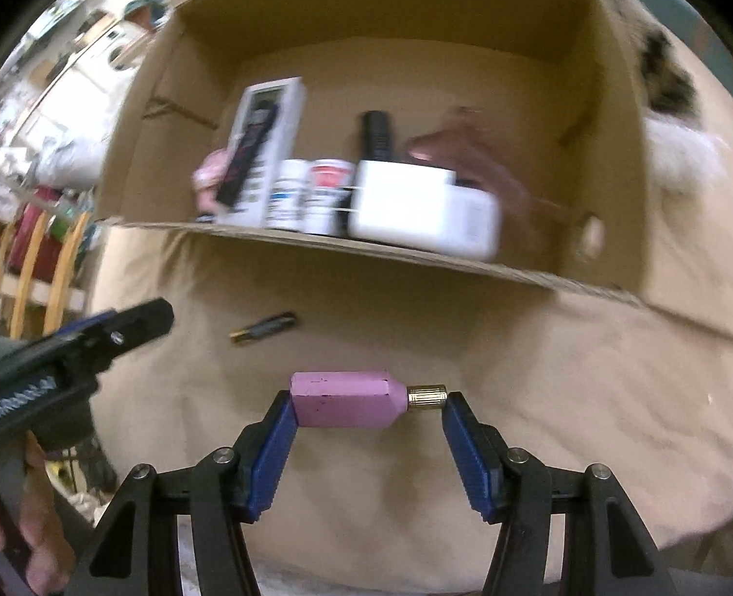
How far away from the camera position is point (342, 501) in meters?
0.14

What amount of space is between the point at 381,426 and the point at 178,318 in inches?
6.83

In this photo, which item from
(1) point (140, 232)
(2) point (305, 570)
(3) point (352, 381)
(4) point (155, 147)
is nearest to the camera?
(3) point (352, 381)

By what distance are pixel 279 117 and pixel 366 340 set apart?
0.16 metres

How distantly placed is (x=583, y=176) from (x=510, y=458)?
141 millimetres

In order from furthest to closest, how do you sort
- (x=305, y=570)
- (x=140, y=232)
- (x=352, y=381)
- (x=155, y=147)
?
(x=140, y=232) → (x=155, y=147) → (x=305, y=570) → (x=352, y=381)

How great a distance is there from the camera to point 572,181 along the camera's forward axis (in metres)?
0.13

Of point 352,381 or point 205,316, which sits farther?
point 205,316

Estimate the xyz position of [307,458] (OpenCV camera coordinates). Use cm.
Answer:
(-3.4, 9.0, 14.9)

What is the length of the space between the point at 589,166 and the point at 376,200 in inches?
4.39

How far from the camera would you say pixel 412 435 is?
0.14m

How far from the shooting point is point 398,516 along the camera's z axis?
0.13m

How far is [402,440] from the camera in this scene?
5.62 inches

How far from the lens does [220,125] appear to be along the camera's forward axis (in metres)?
0.21

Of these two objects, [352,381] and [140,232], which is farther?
[140,232]

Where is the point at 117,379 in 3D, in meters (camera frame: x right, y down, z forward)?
(-0.228, 0.068, 0.196)

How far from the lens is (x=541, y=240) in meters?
0.15

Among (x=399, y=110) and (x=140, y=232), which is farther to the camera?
(x=140, y=232)

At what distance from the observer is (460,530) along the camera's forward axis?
0.12 m

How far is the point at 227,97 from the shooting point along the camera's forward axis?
0.674 ft

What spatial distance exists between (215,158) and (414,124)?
0.494 feet

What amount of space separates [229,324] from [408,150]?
0.16 metres

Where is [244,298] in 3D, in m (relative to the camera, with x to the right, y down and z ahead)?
(-0.079, -0.001, 0.183)
